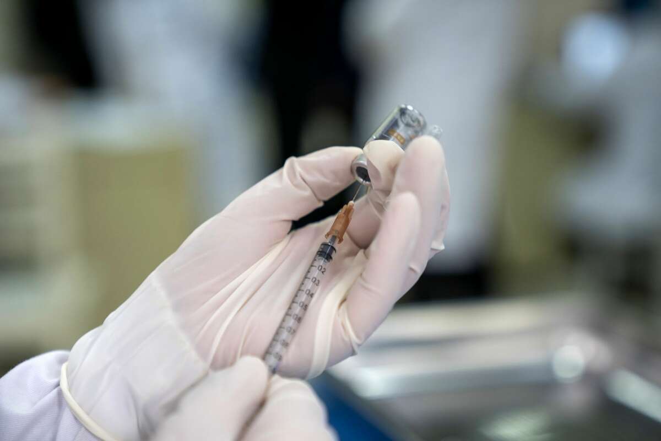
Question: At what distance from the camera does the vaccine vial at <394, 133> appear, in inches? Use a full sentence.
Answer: Relative to the camera, the vaccine vial at <394, 133> sits at a depth of 12.7in.

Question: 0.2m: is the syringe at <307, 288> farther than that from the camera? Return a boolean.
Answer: True

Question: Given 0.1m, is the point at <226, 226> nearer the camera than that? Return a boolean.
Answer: False

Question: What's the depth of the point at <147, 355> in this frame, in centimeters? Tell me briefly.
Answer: Measured from the camera, the point at <147, 355> is 29.2cm away.

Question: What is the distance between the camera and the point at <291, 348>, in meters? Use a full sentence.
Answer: Looking through the camera, the point at <291, 348> is about 0.301m away.

